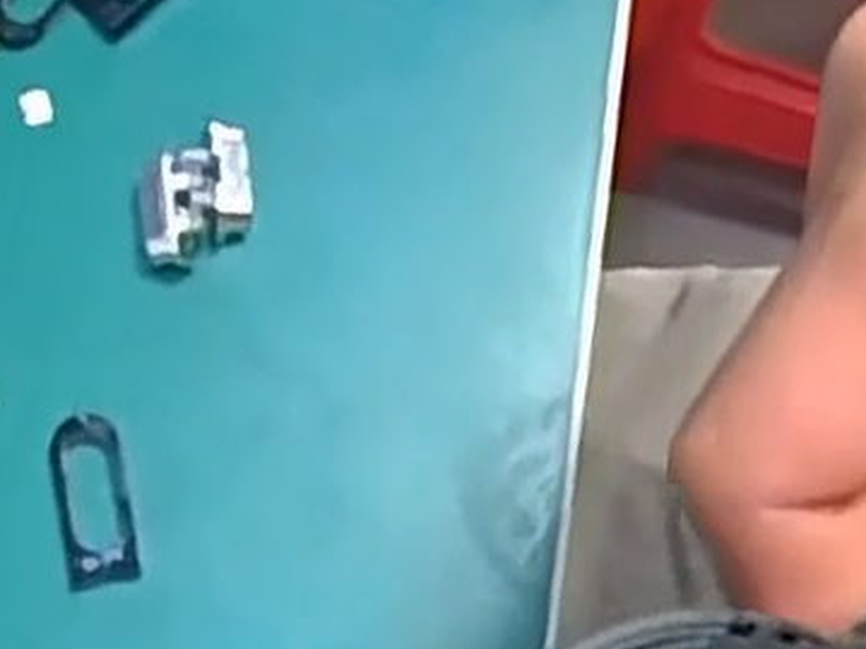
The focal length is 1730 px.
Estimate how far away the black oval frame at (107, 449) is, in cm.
28.4
